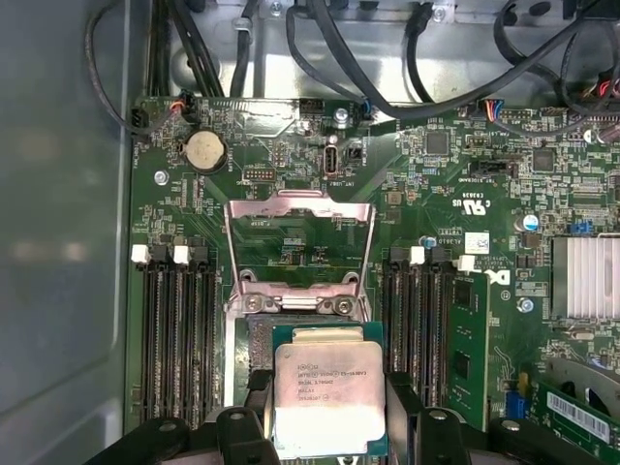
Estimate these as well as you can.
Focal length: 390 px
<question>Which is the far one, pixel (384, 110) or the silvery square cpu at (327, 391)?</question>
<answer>pixel (384, 110)</answer>
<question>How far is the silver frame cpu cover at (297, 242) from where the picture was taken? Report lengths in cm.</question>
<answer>20.3 centimetres</answer>
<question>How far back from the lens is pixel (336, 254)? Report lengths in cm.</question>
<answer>20.3 centimetres</answer>
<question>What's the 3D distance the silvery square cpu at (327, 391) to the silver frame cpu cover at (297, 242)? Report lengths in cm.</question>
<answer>7.9 centimetres</answer>
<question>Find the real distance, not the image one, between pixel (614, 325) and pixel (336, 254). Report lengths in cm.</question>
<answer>15.4 centimetres</answer>
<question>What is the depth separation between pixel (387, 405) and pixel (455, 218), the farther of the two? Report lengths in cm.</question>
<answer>5.6 centimetres</answer>
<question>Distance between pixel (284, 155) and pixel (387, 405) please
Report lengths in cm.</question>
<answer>13.0 centimetres</answer>
